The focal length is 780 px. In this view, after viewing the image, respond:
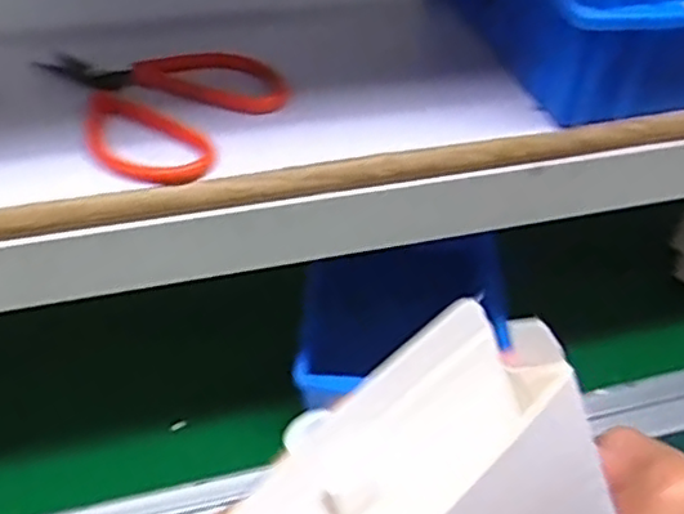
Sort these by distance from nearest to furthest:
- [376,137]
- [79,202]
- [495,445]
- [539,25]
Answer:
[495,445] < [79,202] < [539,25] < [376,137]

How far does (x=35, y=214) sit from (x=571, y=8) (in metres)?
0.244

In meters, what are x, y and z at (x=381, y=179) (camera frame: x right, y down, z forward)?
(0.018, -0.036, 0.354)

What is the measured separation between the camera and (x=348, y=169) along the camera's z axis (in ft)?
1.130

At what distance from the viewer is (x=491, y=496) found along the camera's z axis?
14.8cm

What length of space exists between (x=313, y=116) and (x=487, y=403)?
1.012 feet

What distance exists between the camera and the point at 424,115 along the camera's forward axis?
0.412 metres

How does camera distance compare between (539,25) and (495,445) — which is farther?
(539,25)

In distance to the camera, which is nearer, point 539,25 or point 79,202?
point 79,202

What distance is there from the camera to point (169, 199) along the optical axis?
334mm

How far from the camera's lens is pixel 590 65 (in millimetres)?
346

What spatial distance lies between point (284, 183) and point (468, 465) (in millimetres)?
212

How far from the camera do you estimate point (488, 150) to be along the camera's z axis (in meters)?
0.359

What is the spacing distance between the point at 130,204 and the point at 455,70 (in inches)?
7.47

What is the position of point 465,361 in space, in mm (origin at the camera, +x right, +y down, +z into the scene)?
(23, 19, 147)

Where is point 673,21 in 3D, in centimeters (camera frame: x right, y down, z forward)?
(14.3, -10.2, 33.1)

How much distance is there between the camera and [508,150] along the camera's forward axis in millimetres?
364

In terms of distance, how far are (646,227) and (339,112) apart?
0.291 meters

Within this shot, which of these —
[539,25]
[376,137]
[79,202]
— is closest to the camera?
[79,202]

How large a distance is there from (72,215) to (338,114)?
0.166 meters

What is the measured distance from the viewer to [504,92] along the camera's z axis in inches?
15.54

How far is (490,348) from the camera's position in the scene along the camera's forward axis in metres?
0.149
